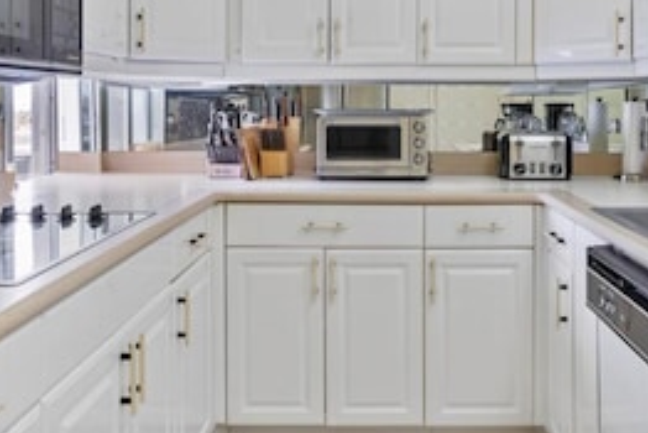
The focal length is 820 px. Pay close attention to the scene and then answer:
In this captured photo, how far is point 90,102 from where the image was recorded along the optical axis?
3521 mm

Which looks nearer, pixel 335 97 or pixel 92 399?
pixel 92 399

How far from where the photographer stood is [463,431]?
3.01 metres

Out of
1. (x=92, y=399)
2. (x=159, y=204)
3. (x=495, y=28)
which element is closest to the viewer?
(x=92, y=399)

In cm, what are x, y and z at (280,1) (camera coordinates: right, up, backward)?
(-17, 85, -316)

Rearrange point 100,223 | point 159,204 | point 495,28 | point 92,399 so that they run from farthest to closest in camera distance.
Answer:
1. point 495,28
2. point 159,204
3. point 100,223
4. point 92,399

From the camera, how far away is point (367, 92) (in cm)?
339

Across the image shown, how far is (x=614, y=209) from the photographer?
2435 millimetres

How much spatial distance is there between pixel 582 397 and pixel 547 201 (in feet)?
2.21

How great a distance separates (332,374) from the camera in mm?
2971

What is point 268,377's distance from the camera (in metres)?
2.98

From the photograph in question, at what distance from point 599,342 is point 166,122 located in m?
2.19

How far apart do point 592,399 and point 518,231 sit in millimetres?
760

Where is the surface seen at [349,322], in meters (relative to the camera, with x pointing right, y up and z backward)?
(0.10, -0.36, -2.94)

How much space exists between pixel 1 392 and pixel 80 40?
49.8 inches

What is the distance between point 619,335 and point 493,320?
1.00 m

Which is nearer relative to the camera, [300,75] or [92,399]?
[92,399]

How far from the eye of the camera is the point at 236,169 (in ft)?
11.0

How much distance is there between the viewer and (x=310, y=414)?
2.99 meters

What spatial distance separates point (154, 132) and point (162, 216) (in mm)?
1434

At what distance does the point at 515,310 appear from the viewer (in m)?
2.89

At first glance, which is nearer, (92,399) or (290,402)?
(92,399)

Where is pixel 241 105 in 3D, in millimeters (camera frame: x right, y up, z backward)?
(-351, 486, -3532)
